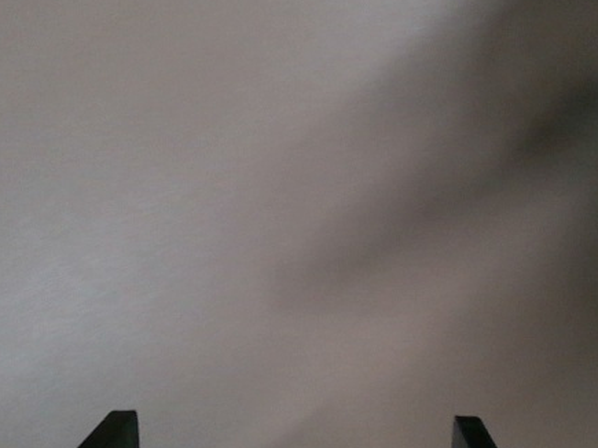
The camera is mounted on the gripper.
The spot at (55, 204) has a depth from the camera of 291 millimetres.
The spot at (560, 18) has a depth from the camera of 275 millimetres.
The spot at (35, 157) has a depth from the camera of 290 millimetres.
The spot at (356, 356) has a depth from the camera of 294 millimetres.
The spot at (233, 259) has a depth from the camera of 291 millimetres.
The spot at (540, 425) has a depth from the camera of 295 millimetres.
